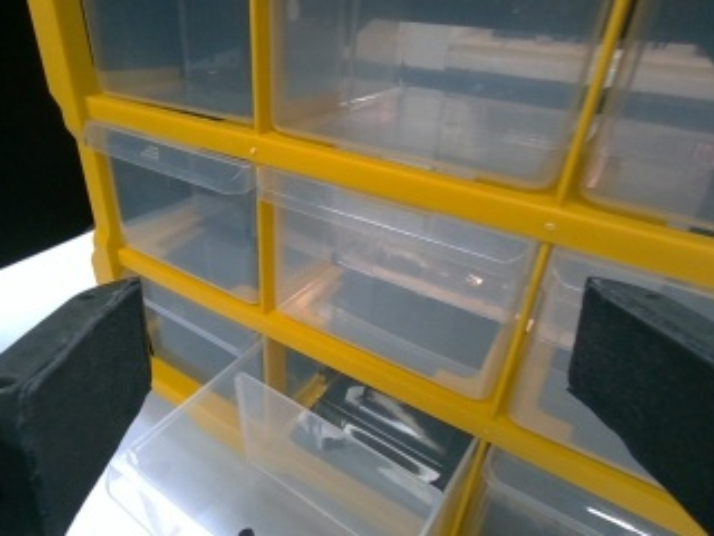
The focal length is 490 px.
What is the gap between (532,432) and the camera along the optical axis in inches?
7.93

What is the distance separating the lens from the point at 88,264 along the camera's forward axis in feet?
1.634

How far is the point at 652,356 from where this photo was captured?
0.265ft

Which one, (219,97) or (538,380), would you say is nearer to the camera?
(538,380)

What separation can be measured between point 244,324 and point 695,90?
8.34 inches

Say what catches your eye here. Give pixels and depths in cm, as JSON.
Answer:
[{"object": "open drawer", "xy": [273, 470], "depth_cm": 27.2}]

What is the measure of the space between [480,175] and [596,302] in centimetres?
8.7

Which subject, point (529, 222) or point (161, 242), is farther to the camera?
point (161, 242)

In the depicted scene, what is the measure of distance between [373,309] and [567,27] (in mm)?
130

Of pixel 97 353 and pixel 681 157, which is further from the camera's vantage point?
pixel 681 157

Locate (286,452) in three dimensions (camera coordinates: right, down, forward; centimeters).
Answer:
(-3.8, 9.7, 25.4)

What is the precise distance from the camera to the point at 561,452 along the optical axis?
0.636 ft

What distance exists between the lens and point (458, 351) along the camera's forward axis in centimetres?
20.8

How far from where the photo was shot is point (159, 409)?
34.2cm

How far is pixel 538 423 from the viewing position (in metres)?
0.199

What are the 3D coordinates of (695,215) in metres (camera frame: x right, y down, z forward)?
(0.095, -0.015, 0.145)

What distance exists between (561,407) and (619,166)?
9.5 cm

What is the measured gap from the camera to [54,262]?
0.497m
